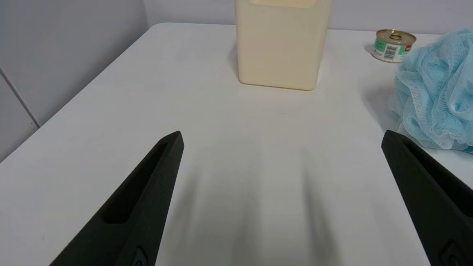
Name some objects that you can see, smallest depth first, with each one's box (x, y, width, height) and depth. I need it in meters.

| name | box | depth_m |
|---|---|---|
| cream plastic container | [235, 0, 97, 90] | 0.322 |
| small tin can | [372, 29, 44, 34] | 0.437 |

